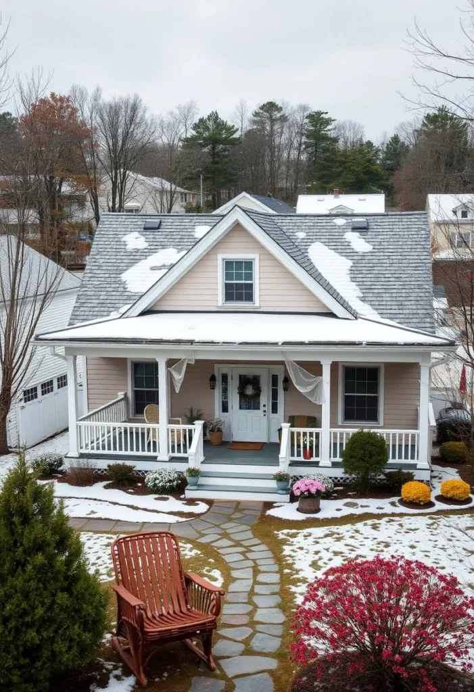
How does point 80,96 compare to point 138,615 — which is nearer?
point 138,615

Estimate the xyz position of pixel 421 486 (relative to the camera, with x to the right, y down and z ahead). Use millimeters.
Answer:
(3762, 2860, 13609)

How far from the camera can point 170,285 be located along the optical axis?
17.1 meters

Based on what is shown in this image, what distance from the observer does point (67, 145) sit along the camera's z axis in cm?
3822

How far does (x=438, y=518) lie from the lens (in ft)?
42.0

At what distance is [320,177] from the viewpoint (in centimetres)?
6762

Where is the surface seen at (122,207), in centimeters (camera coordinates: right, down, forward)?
(-865, -1041, 5025)

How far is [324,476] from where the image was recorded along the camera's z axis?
14.8m

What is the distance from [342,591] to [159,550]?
2568 mm

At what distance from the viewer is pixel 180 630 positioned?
718 centimetres

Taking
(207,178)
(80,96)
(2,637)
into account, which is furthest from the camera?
(207,178)

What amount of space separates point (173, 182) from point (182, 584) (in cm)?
5720

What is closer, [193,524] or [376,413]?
[193,524]

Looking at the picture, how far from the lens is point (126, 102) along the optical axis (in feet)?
176

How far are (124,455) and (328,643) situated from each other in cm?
974

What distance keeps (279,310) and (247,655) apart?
1019cm

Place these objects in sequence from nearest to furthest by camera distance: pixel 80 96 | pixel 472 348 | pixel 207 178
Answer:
pixel 472 348 → pixel 80 96 → pixel 207 178

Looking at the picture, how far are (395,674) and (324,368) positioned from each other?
346 inches

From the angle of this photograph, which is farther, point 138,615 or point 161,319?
point 161,319

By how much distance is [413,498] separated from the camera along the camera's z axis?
44.3ft

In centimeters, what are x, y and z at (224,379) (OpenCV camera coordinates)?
(-32, 87, 1736)

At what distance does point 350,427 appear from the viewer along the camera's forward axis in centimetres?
1645

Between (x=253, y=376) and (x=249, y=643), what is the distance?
9423 mm
